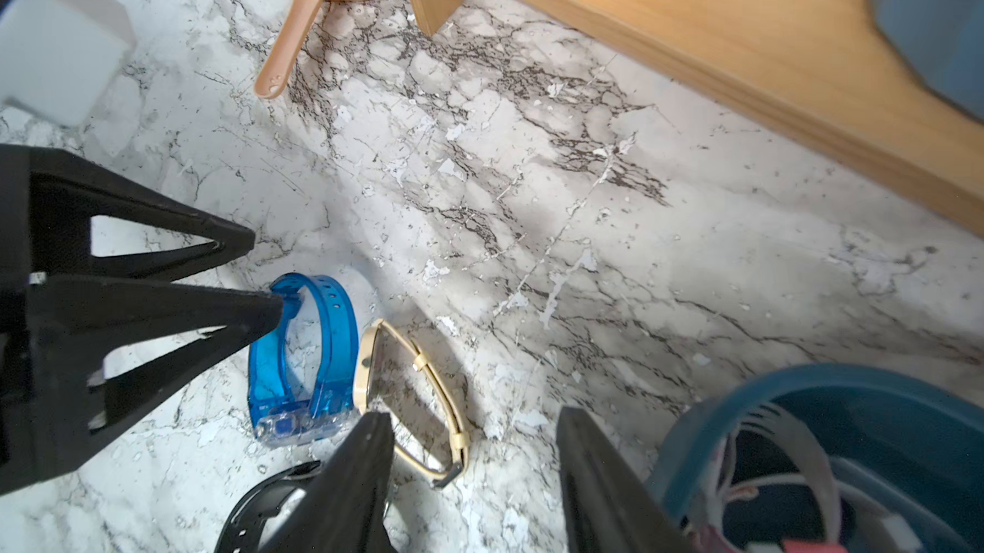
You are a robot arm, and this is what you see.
Operator: The blue watch located at (289, 421), relative to the gripper: left side or right side?
A: right
B: left
Robot: B: left
Operator: How far across, left or right, is the beige watch located at (362, 375) from the jaws?
A: 4 centimetres left
B: 4 centimetres right
Robot: A: 4 centimetres left
Operator: Tell me how much farther the gripper must advance to line up with the blue watch located at (289, 421).
A: 3 centimetres
B: 4 centimetres
C: 2 centimetres
D: 1 centimetre
Robot: B: 4 centimetres
